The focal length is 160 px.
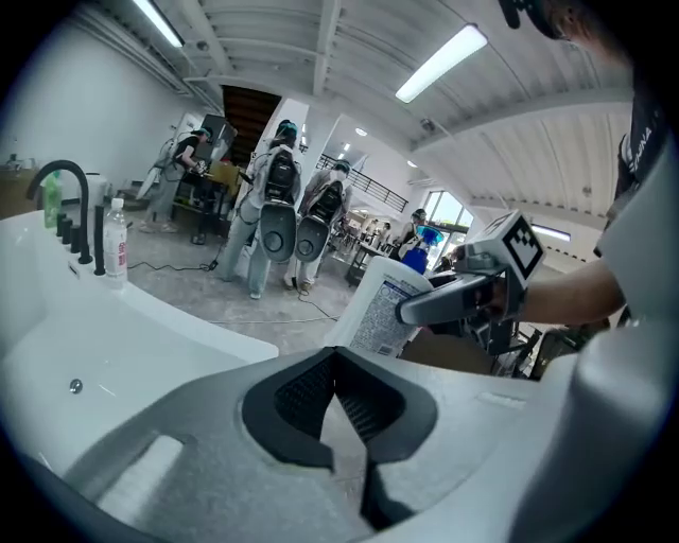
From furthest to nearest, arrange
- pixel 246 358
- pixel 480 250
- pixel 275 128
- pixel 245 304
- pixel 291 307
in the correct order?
pixel 275 128 → pixel 291 307 → pixel 245 304 → pixel 246 358 → pixel 480 250

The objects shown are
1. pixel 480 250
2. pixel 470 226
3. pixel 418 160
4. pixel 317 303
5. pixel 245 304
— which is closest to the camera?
pixel 480 250

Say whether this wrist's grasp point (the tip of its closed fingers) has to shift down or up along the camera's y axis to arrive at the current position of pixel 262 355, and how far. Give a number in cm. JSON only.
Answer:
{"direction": "down", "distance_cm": 15.8}

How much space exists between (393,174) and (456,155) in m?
6.585

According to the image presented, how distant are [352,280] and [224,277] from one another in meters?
2.059

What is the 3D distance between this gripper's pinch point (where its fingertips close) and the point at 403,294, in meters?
0.078

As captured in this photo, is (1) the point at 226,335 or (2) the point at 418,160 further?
(2) the point at 418,160

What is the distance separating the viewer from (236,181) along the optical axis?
2103mm

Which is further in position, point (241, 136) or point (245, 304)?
point (241, 136)

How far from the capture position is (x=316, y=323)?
147.1cm

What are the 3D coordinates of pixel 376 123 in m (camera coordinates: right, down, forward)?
(0.665, -2.467, 2.099)

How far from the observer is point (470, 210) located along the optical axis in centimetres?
307.2

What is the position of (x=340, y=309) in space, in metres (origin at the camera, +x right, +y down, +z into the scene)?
(0.042, 0.493, 1.943)

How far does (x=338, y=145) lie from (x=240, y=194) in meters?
7.201

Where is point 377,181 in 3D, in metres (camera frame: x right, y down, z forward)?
(2.166, -4.696, 7.789)

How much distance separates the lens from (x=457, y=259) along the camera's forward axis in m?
0.182

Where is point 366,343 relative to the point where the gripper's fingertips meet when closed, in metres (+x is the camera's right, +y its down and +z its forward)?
(0.024, 0.025, 0.049)

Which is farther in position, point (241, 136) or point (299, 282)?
point (241, 136)

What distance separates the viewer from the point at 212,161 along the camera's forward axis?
1887 millimetres

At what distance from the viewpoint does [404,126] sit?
200.8 cm

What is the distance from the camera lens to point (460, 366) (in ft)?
1.717

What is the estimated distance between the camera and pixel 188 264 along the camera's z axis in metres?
1.295

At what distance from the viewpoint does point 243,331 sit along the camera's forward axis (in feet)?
3.272

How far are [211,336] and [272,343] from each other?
2.682 feet

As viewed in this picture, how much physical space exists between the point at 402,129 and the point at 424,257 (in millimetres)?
3240

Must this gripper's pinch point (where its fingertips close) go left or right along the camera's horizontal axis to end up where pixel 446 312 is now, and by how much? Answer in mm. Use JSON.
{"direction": "right", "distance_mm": 91}

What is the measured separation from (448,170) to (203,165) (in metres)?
4.184
